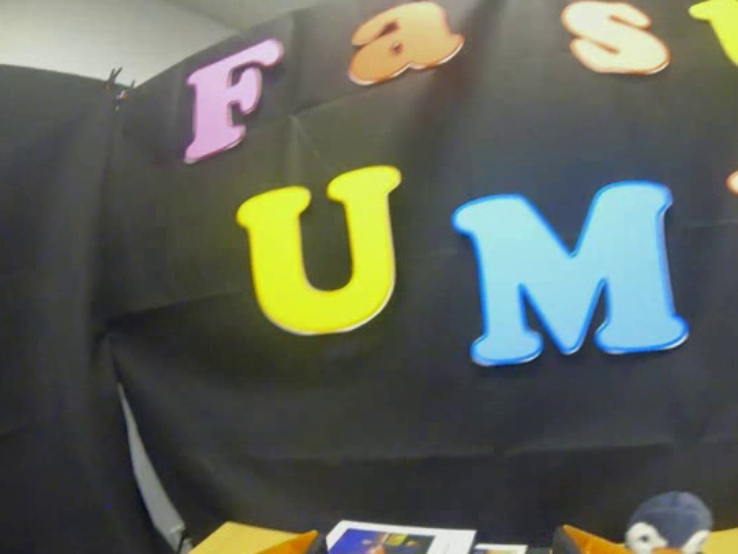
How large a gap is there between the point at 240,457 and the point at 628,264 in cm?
87.7

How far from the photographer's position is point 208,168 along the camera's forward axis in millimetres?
995

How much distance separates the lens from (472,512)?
26.09 inches

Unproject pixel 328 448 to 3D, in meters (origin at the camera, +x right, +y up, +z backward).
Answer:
(-0.086, -0.366, -0.790)

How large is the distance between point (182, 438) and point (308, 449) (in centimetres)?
37.8

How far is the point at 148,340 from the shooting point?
3.369 ft

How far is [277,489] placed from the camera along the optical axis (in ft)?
2.737

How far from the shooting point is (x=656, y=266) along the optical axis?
58.8cm

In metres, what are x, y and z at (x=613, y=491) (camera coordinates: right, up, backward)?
(0.393, -0.389, -0.567)

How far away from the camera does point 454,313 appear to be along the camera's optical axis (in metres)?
0.716

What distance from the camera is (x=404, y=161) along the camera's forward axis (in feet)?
2.586

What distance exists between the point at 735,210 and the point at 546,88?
40.3 centimetres

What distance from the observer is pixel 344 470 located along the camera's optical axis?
77.2 centimetres

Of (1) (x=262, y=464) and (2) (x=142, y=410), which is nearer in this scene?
(1) (x=262, y=464)

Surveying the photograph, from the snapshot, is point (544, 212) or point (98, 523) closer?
point (544, 212)

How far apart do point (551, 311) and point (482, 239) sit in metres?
0.174

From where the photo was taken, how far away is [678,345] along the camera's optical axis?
558mm

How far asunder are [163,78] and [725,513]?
1847mm

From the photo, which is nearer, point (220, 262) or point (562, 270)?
point (562, 270)

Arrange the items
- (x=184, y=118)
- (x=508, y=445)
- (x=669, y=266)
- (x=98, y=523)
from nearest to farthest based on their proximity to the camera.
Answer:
1. (x=669, y=266)
2. (x=508, y=445)
3. (x=98, y=523)
4. (x=184, y=118)

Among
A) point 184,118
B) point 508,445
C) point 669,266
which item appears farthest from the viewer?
point 184,118

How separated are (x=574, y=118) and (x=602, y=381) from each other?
1.679 feet

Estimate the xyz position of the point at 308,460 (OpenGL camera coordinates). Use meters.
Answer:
(-0.129, -0.404, -0.807)
